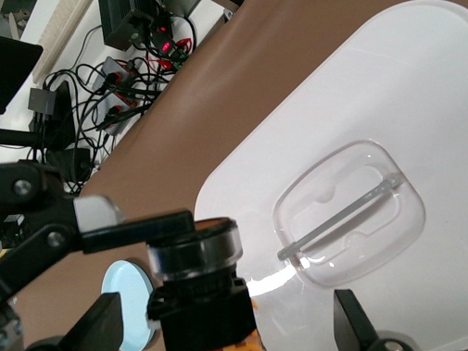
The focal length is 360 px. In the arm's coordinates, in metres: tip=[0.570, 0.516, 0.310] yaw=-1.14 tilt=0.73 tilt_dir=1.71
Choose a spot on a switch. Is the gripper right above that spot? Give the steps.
Switch: pixel (202, 313)
Going straight down, the gripper lands at: (227, 296)
Gap right in the picture: about 0.006 m (measured in the arm's xy plane; from this camera angle, the point appears left of the landing spot)
Gap up in the picture: about -0.002 m
Picture right, in the arm's axes = (cos(yaw), sin(yaw)) = (cos(-1.14), sin(-1.14)) = (0.418, -0.909)
Picture up, in the arm's axes = (-sin(yaw), cos(yaw)) = (0.909, 0.418)
Move = gap right * picture right + gap up * picture up = 0.006 * (0.418, -0.909) + (-0.002) * (0.909, 0.418) = (0.001, -0.006) m
Goal = tip + move = (0.570, 0.516) + (0.001, -0.006) = (0.571, 0.510) m
Length of the move = sqrt(0.001^2 + (-0.006)^2) = 0.006 m
Lined up (within 0.02 m)? 0.006 < 0.02, so yes
